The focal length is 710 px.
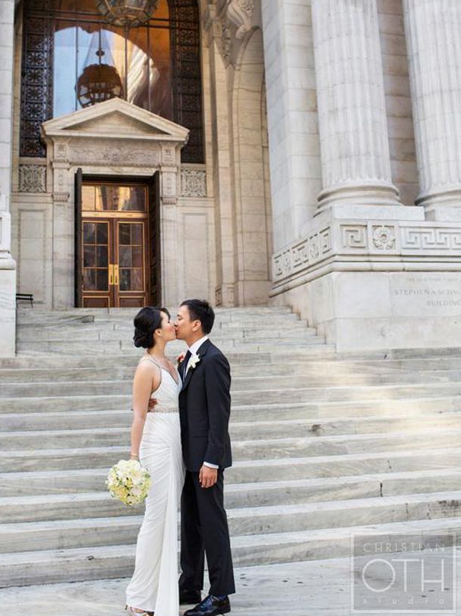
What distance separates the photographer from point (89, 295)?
1823cm

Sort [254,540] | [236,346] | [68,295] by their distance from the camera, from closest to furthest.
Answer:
[254,540] < [236,346] < [68,295]

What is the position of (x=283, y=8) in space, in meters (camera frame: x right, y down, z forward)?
(1.07, -6.01, 14.12)

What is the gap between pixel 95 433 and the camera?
7124 mm

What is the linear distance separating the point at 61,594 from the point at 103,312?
7.88m

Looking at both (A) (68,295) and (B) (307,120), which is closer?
(B) (307,120)

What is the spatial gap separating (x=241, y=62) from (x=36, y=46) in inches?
215

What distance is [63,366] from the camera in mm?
9166

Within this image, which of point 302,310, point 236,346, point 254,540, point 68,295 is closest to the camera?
point 254,540

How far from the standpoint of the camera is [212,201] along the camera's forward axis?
1916 centimetres

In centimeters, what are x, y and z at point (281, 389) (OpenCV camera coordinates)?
(62, 100, 876)

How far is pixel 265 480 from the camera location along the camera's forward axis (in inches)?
264

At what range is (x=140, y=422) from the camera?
14.1 feet

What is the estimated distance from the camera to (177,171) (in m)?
19.0

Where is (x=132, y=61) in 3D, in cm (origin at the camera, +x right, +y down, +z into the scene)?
(-270, -676, 1935)

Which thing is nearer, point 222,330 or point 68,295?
point 222,330

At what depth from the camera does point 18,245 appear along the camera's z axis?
17.5 m

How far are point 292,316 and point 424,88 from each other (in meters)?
4.90

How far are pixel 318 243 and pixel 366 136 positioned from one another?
7.20ft

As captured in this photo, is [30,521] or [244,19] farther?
[244,19]

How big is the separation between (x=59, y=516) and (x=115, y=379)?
306 centimetres

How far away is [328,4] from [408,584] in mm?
11047

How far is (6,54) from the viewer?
11.5 metres
